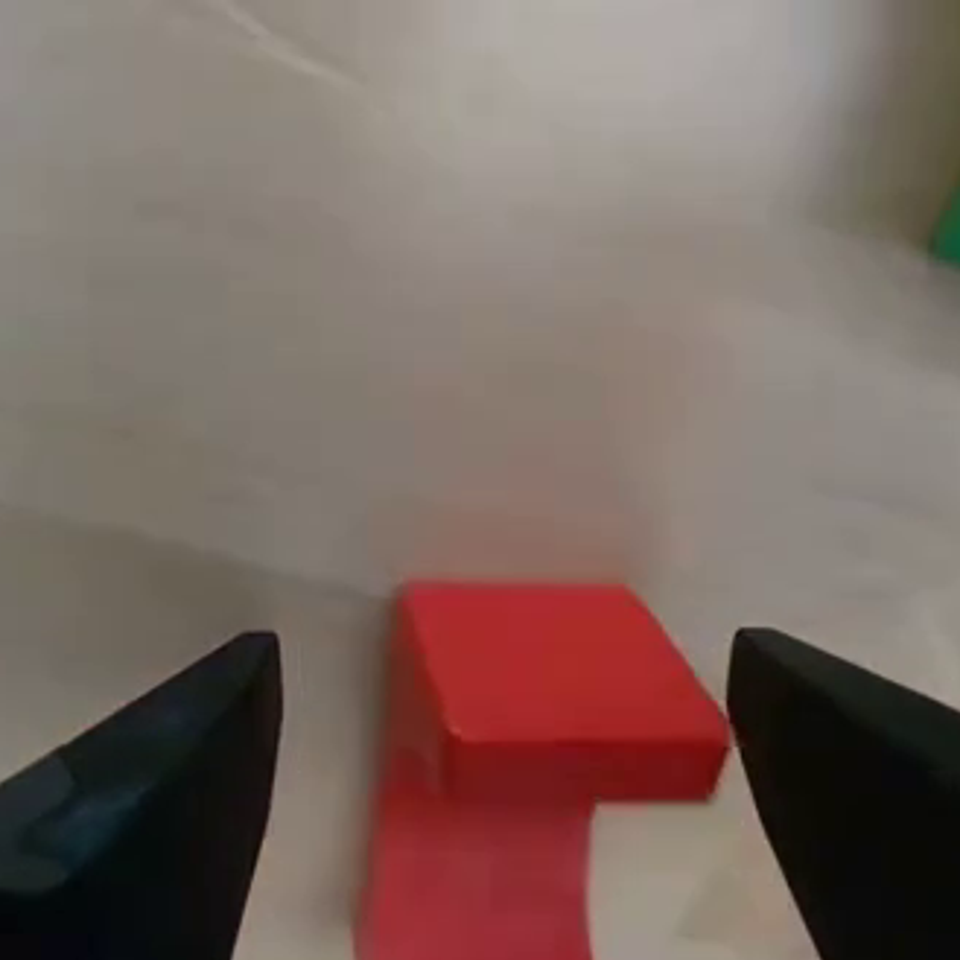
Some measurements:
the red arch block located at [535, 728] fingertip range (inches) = 0.6
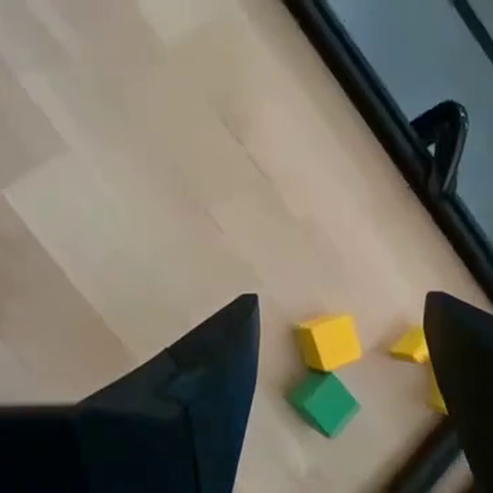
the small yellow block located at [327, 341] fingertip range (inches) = 7.5
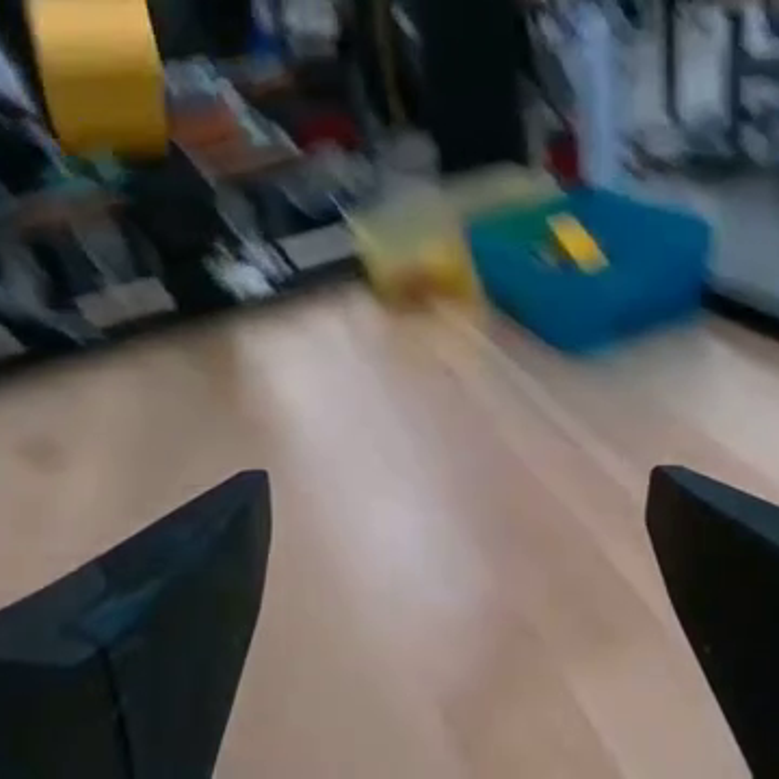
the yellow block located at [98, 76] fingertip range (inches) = 6.0
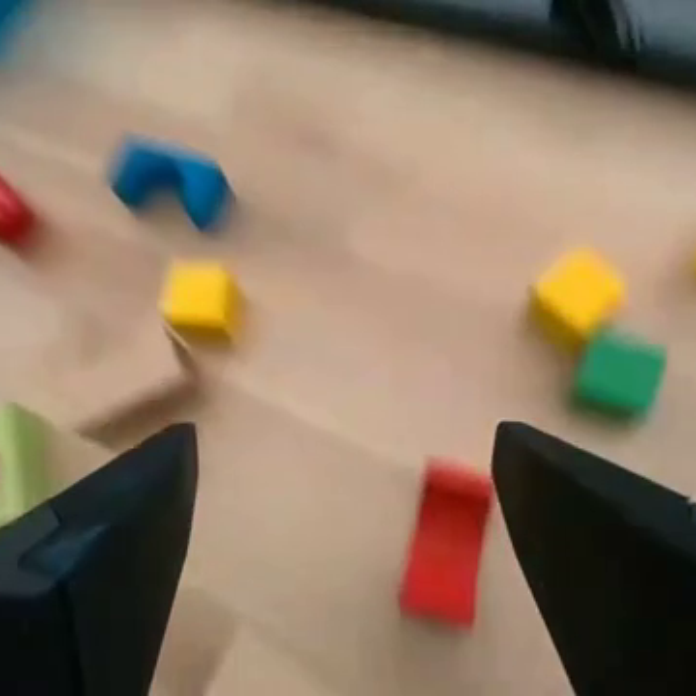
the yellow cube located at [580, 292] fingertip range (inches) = 8.3
